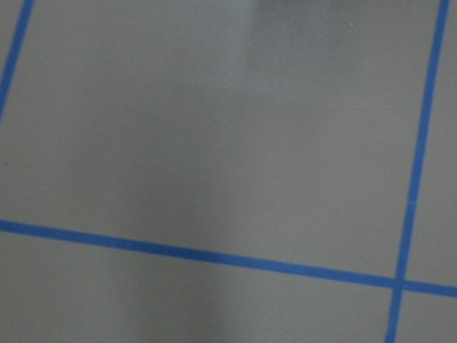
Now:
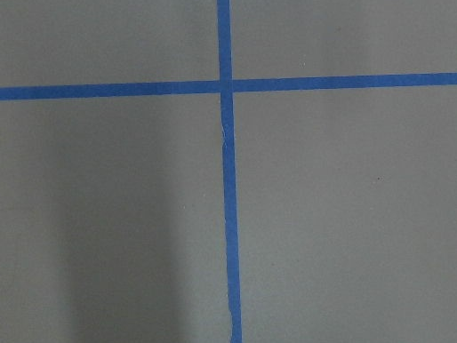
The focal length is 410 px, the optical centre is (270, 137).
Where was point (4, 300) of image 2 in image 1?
out of view
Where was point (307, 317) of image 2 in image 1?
out of view
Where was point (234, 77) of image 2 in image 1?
[407, 278]
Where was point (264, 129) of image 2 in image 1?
[424, 326]
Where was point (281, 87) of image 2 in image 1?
[444, 293]
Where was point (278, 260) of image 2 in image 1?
out of view
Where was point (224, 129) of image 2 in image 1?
[391, 320]
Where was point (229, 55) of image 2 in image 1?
[407, 259]
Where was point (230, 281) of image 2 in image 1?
out of view
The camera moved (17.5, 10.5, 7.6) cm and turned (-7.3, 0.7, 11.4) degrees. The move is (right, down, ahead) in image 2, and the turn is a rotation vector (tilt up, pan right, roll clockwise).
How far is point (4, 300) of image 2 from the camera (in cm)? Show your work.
Match in image 1: out of view, so can't triangulate
Depth by eye ≈ 32.7 cm
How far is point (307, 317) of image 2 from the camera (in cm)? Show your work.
Match in image 1: out of view, so can't triangulate
Depth by eye ≈ 34.6 cm
